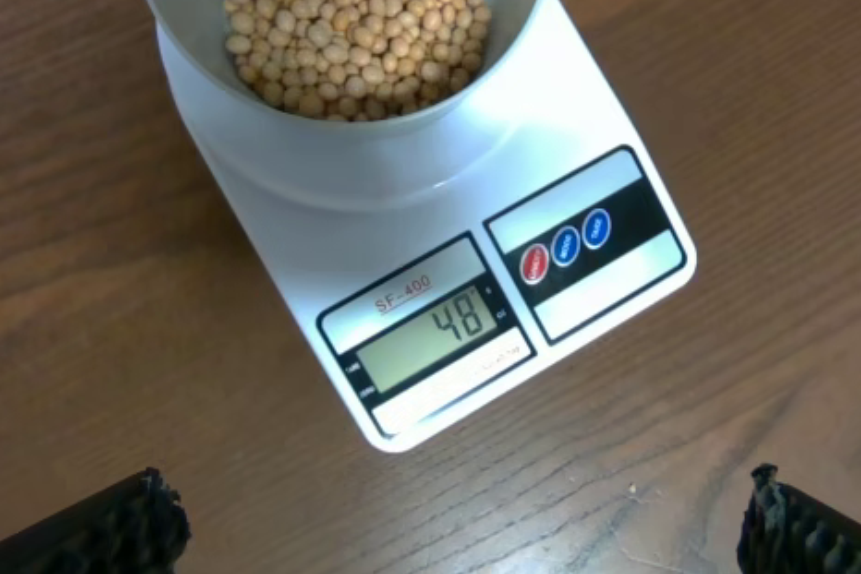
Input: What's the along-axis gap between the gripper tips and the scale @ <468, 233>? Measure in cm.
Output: Approximately 14.8 centimeters.
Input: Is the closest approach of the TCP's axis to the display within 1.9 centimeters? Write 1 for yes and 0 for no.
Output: 0
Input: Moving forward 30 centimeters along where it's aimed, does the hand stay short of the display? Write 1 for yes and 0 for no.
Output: 0
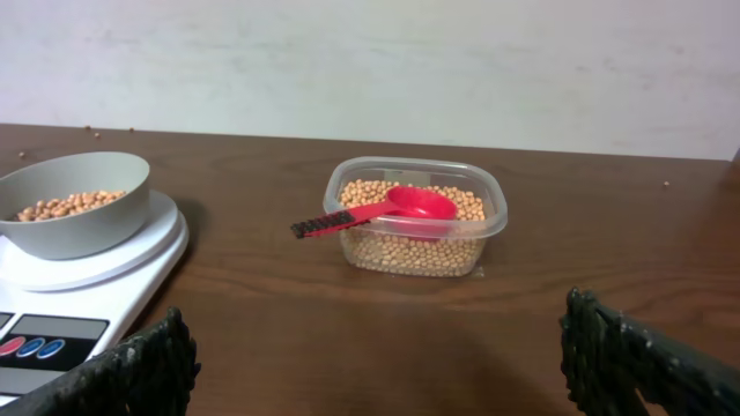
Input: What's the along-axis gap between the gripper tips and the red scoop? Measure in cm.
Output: Approximately 23.8 centimeters.
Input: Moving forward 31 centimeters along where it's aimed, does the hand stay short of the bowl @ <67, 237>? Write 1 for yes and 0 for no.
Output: 0
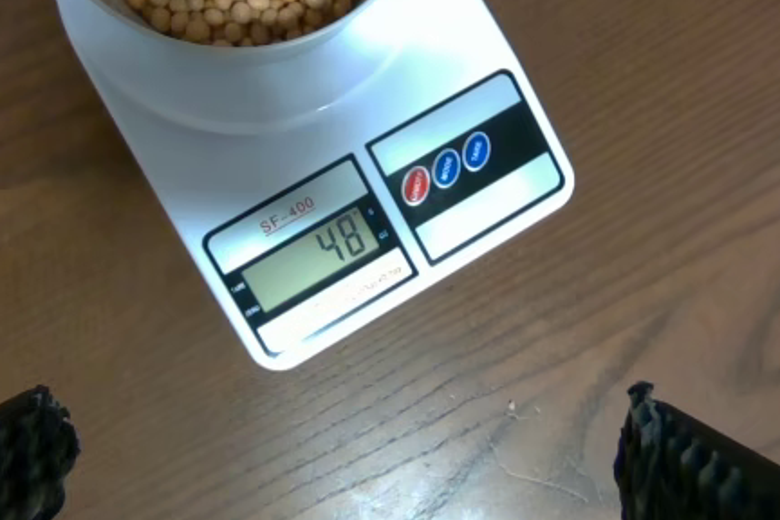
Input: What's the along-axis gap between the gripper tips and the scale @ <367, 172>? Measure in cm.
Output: Approximately 14.7 centimeters.
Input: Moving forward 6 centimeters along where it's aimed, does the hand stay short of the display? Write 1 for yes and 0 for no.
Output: 1
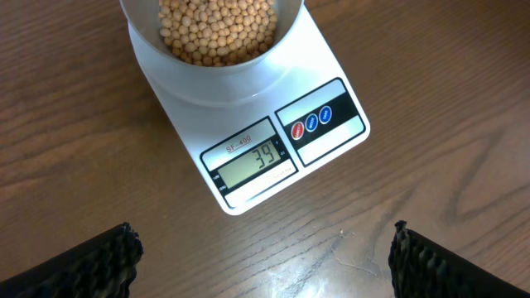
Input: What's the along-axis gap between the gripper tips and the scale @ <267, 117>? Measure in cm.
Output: Approximately 14.9 centimeters.
